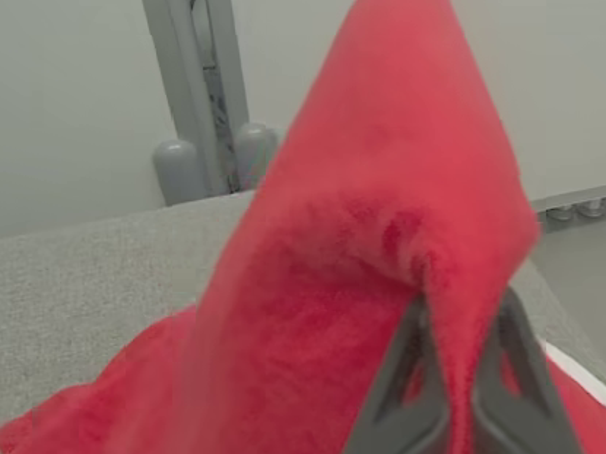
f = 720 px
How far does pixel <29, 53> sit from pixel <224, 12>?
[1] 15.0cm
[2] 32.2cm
1

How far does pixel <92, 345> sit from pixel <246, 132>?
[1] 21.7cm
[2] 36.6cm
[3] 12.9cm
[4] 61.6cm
2

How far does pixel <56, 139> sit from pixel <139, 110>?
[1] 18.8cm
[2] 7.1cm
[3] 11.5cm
2

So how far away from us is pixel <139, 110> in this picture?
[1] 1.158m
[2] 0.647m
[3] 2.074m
2

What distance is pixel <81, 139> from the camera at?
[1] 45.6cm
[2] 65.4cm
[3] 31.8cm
2

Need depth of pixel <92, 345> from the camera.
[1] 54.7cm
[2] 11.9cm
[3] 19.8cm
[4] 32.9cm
4

